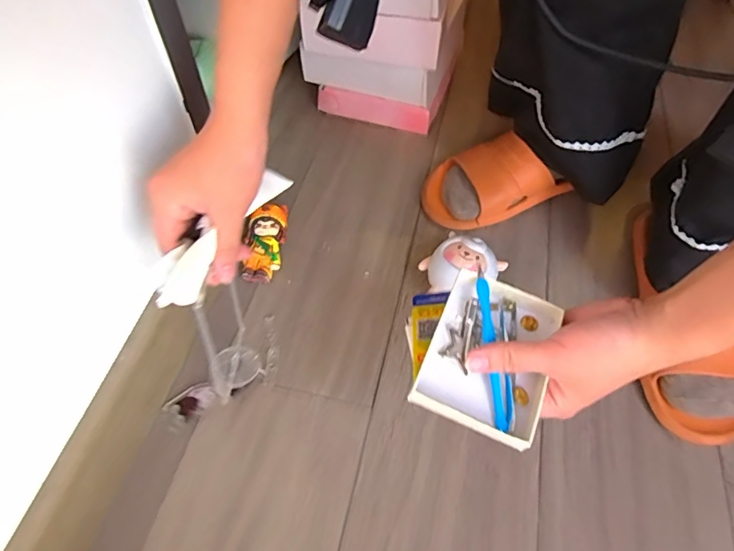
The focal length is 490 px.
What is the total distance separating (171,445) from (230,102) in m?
0.29

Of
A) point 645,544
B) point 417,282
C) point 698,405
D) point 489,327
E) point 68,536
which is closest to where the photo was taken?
point 489,327

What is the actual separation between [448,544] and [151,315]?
29.7cm

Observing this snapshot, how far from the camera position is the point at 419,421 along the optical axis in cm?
42.8

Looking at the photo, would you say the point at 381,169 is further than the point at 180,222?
Yes

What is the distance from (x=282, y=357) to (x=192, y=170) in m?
0.21

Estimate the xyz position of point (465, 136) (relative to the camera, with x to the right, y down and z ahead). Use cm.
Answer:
(12.8, -18.1, 64.2)

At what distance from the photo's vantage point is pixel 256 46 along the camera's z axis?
0.947 ft

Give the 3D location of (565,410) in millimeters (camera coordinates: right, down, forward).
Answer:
(118, 80, 293)

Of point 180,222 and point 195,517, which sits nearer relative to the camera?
point 180,222

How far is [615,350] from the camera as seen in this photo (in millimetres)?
270

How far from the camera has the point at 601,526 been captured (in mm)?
389

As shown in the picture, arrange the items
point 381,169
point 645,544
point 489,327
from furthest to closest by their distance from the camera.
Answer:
point 381,169 → point 645,544 → point 489,327

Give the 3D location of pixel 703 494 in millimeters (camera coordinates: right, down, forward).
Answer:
(274, 178, 400)

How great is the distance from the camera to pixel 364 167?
61.3 centimetres

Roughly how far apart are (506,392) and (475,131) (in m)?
0.44

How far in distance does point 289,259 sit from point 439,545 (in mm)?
305

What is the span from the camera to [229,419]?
425 millimetres

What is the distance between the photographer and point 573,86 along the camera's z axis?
418mm

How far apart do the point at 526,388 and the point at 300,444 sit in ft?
0.69

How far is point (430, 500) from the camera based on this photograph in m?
0.40

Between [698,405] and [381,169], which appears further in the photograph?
[381,169]

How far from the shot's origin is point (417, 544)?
378 mm
